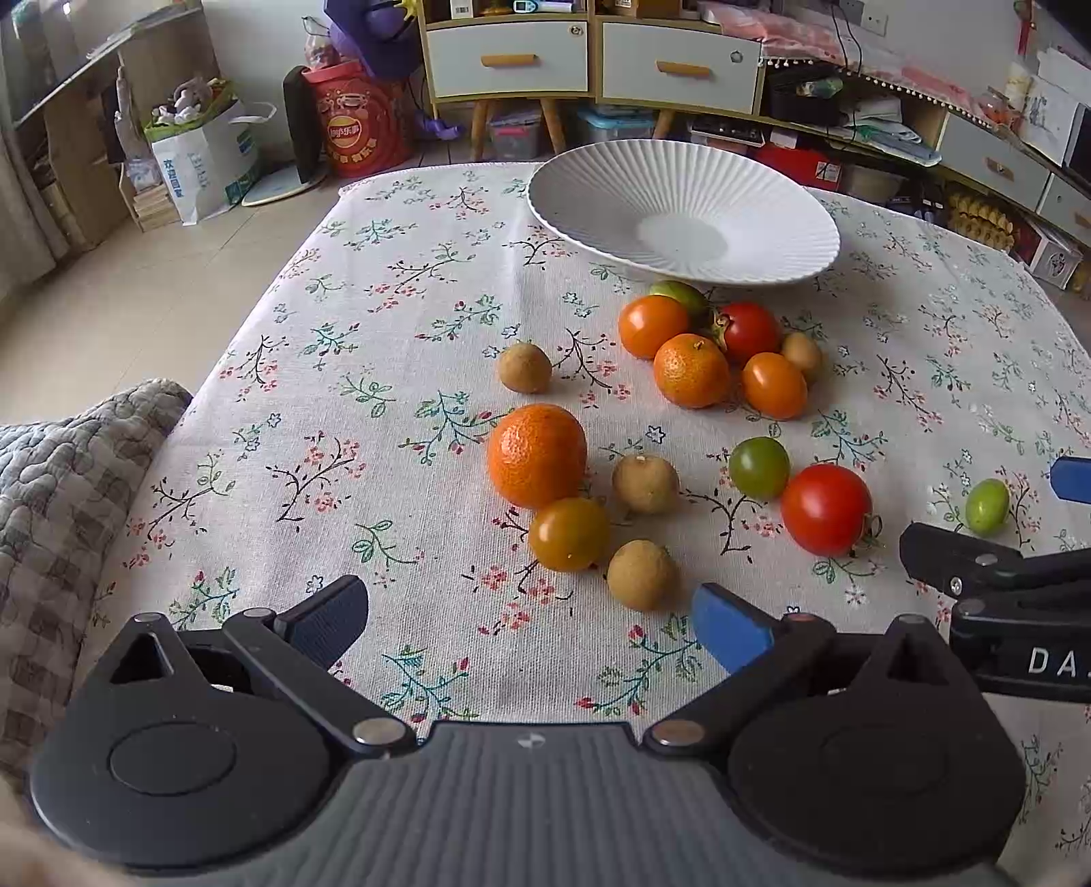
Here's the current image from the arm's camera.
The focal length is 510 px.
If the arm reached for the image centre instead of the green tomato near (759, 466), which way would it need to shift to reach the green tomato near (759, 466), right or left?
Right
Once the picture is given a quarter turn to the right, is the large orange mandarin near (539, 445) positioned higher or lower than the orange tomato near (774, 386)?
Higher
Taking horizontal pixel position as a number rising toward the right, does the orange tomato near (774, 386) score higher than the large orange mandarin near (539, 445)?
Yes
